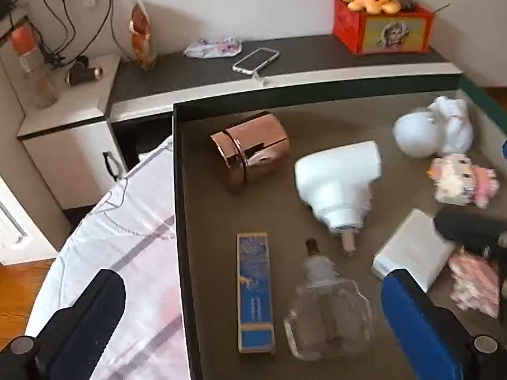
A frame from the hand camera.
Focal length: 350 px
[request] If this shot were printed on clear film and looked at from the front, would the rose-gold cylinder near (253,146) appear on the left or right of the white charger block near (415,247)? Answer in JSON.
[reply] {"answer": "left"}
[request] In standard pixel coordinates, does the rose-gold cylinder near (253,146) have a smaller x-coordinate than the white charger block near (415,247)? Answer in JSON.
[reply] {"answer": "yes"}
